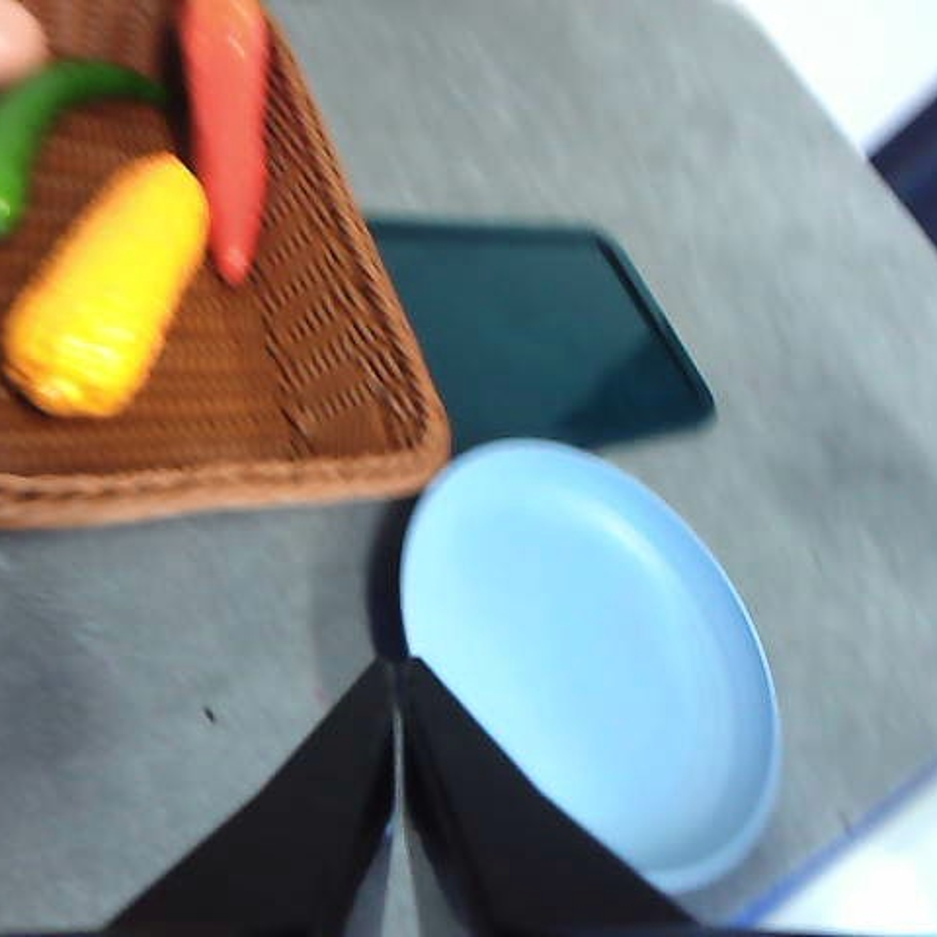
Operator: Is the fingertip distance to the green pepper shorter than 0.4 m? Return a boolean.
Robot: true
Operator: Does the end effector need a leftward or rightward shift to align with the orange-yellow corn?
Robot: left
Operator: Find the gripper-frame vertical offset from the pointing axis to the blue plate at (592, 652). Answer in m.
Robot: 0.154 m down
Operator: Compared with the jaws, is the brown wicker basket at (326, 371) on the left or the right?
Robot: left
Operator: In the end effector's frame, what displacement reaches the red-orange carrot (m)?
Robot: 0.080 m left, 0.079 m up, 0.332 m forward
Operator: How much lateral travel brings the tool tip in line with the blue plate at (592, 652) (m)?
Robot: 0.089 m right
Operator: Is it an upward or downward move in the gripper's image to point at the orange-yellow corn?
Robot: up
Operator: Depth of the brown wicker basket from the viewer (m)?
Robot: approximately 0.382 m
